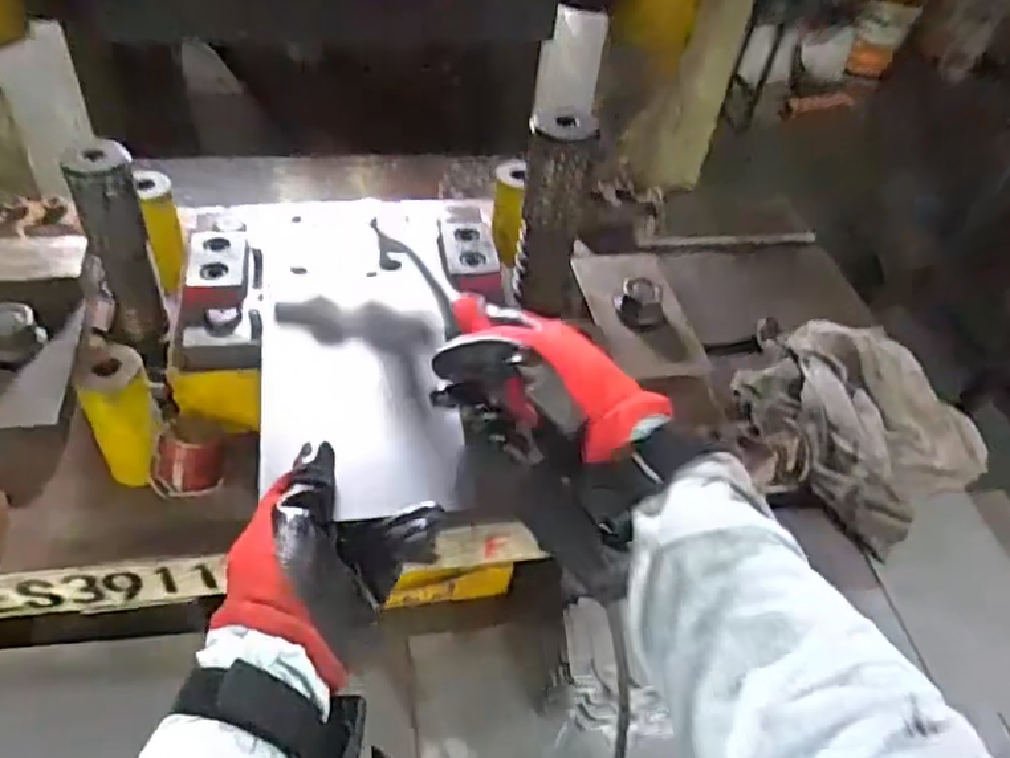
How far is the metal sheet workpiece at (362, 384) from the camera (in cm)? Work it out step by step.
Edges: (362, 213), (362, 519)
Actual size ~ 21.1 cm
Apparent size = 519 - 213 = 306 px
Focal length ~ 790 px
Depth = focal length * actual size / apparent size = 790 * 21.1 / 306 = 54.5 cm
